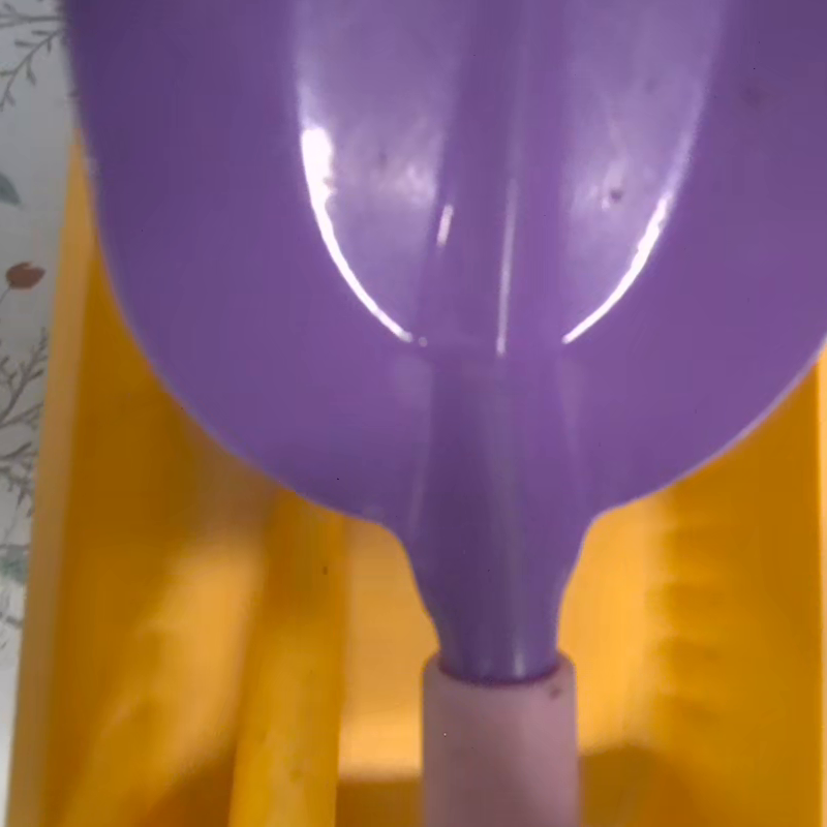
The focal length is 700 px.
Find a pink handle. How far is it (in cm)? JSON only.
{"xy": [501, 775], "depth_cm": 7.4}
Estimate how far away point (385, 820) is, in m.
0.19
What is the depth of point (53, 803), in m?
0.12
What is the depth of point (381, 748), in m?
0.19
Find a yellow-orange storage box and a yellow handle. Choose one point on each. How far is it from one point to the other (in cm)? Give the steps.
Yellow-orange storage box: pixel (713, 615), depth ≈ 19.3 cm
Yellow handle: pixel (279, 744), depth ≈ 16.0 cm
Offset in the image plane ≈ 11.3 cm
Depth offset = 19.3 − 16.0 = 3.3 cm
Distance = √(offset in the image plane² + depth offset²) = √(11.3² + 3.3²) = 11.8 cm
